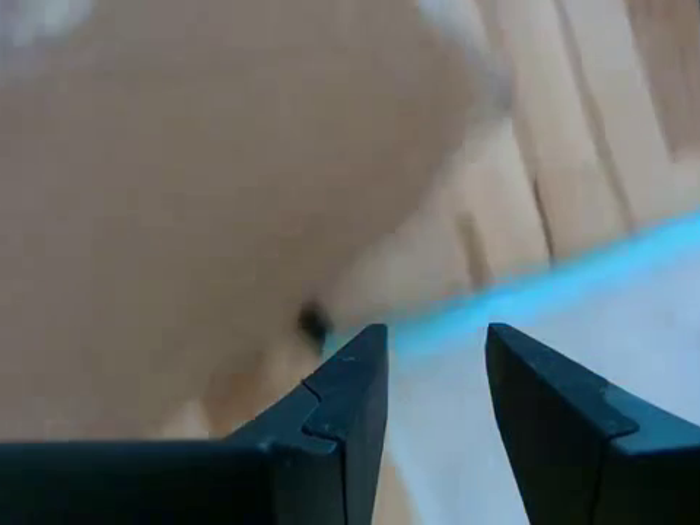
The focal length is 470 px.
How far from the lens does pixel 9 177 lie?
209 millimetres

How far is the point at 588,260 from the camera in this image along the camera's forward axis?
234 mm

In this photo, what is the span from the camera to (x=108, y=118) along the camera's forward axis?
0.709 feet

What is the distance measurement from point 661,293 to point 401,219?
0.476ft

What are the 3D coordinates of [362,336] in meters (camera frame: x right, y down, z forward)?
(0.003, 0.015, 0.097)

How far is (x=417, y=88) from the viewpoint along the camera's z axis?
23.4 centimetres

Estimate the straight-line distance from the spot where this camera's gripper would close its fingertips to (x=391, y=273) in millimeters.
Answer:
117

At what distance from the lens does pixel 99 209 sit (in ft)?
0.696

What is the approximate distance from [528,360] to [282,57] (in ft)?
0.645

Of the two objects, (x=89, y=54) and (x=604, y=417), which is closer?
(x=604, y=417)

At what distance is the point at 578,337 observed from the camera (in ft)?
0.743

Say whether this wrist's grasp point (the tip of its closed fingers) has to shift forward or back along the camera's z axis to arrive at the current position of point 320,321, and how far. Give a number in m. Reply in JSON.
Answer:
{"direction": "forward", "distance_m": 0.110}

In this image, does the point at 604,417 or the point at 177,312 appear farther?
the point at 177,312

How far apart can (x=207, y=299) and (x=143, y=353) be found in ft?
0.111

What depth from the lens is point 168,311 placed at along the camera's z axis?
0.211m

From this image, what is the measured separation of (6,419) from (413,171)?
20.1cm

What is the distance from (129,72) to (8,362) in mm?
131

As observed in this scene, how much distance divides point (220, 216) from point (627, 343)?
0.210 metres

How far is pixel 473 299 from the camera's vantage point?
22.6 centimetres

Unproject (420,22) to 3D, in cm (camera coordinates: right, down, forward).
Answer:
(3.6, -12.2, 23.8)

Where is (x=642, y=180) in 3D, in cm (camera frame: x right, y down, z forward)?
(16.1, -4.6, 24.5)

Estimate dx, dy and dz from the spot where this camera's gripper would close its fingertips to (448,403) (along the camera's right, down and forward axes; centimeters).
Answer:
(2.5, 4.6, 10.9)

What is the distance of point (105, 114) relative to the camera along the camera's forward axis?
216 millimetres

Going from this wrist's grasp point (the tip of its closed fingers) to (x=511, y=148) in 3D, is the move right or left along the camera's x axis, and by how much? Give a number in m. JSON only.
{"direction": "right", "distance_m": 0.062}

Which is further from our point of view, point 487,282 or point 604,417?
point 487,282
